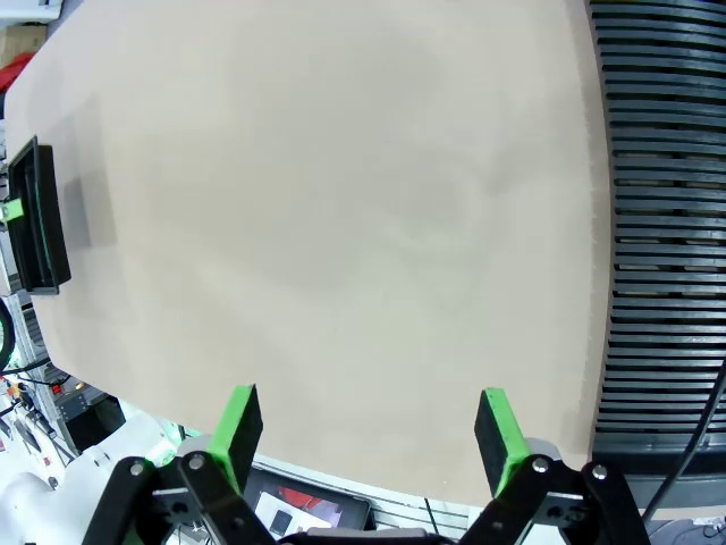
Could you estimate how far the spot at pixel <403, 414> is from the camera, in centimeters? Roughly 32.0 cm.
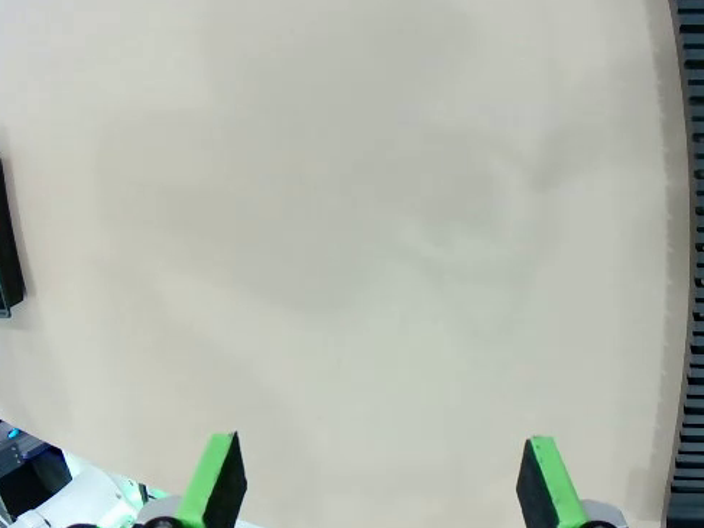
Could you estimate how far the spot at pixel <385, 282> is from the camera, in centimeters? Roughly 29.2 cm.
